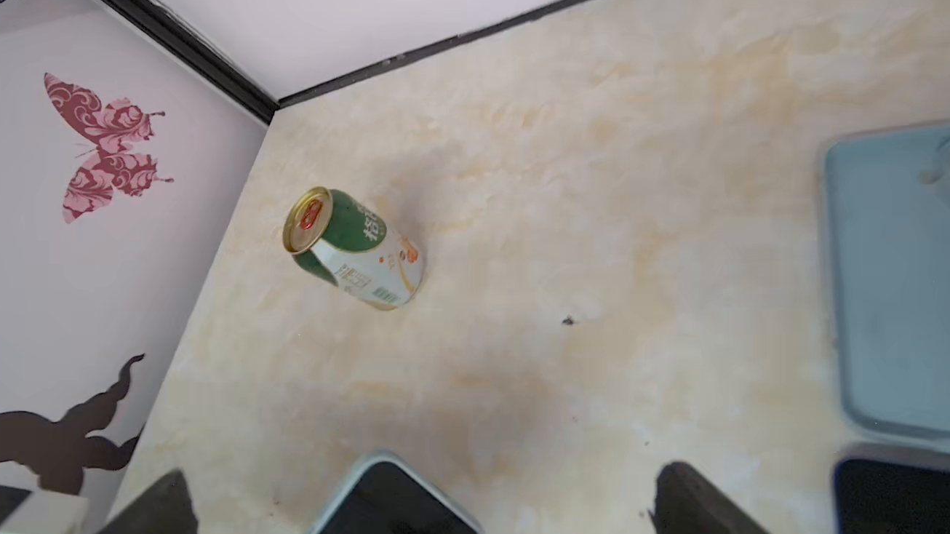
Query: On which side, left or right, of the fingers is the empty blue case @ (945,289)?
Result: right
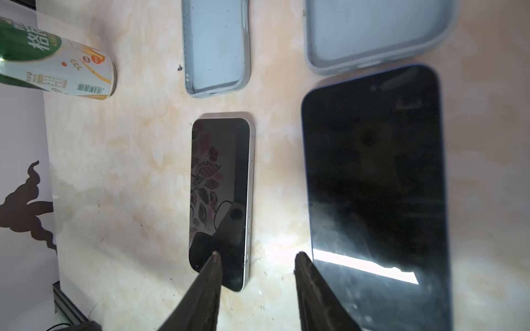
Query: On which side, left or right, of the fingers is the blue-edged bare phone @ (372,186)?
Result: right
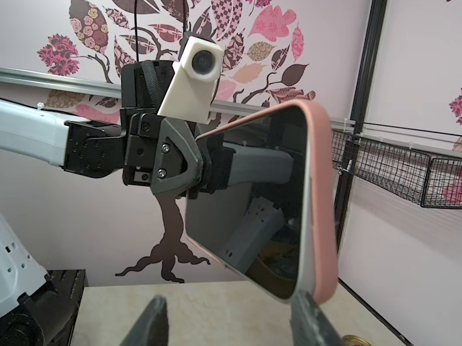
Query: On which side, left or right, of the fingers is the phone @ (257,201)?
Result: right
